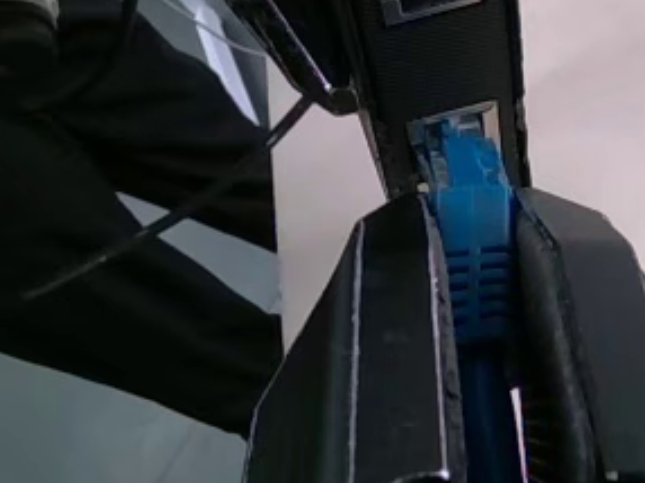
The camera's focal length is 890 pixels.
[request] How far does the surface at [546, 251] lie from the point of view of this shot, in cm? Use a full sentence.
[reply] The surface at [546, 251] lies at roughly 8.0 cm from the camera.
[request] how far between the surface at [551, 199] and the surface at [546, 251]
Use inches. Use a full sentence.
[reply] The vector from the surface at [551, 199] to the surface at [546, 251] has a length of 0.5 in.
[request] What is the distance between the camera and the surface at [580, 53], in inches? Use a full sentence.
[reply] From the viewpoint of this photo, the surface at [580, 53] is 12.5 in away.
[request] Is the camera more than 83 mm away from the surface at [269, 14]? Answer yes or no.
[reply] yes
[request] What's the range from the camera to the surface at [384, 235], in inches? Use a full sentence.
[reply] Looking through the camera, the surface at [384, 235] is about 3.2 in away.
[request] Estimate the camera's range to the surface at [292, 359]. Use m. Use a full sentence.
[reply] The camera sees the surface at [292, 359] at a depth of 0.073 m.
